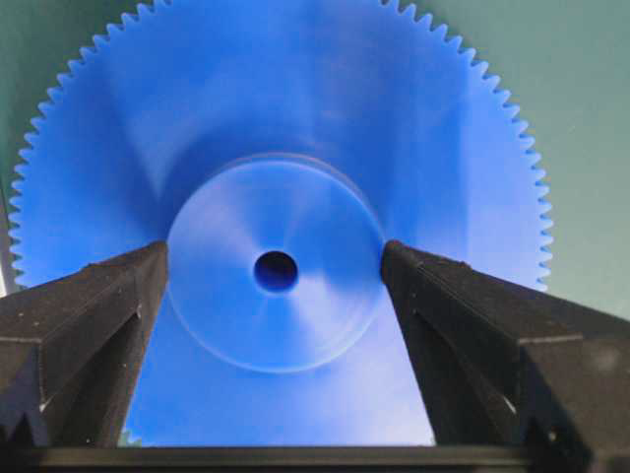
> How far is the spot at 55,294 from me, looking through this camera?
12.1 centimeters
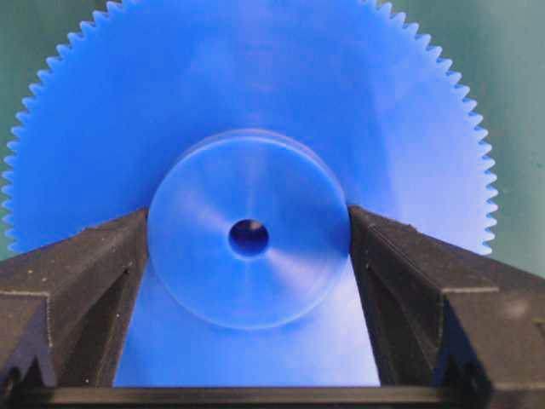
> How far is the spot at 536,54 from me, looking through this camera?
21.3 centimeters
